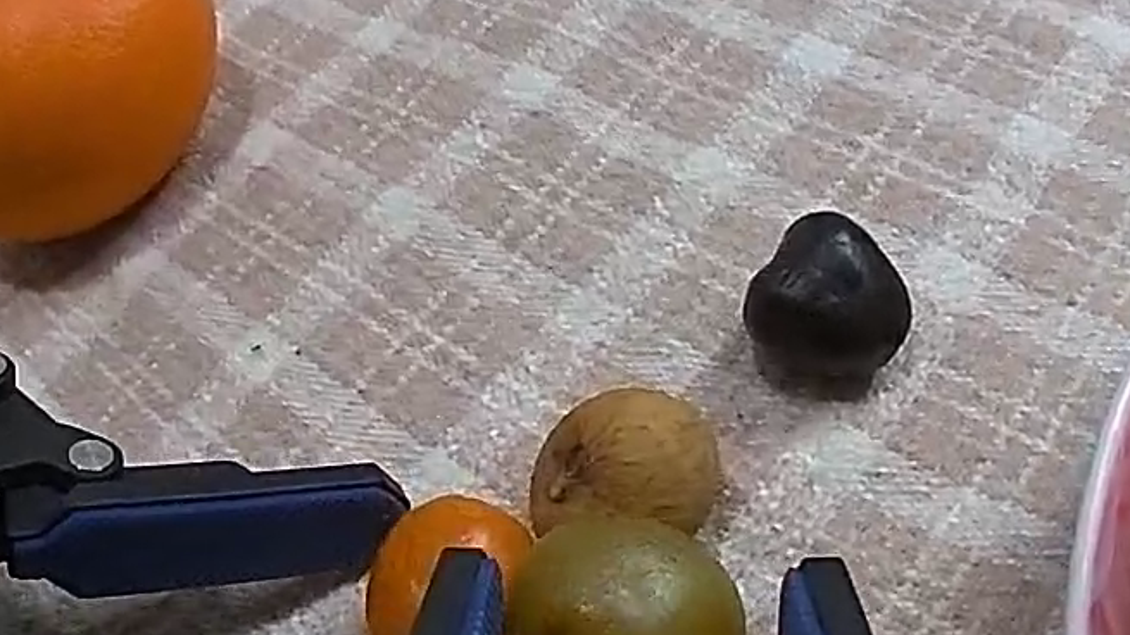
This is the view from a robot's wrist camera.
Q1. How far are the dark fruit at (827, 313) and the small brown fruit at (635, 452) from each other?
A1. 37 mm

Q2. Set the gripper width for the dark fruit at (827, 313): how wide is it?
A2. 24 mm

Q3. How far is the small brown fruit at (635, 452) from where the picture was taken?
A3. 143 mm

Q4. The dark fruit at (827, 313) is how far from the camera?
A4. 157 mm

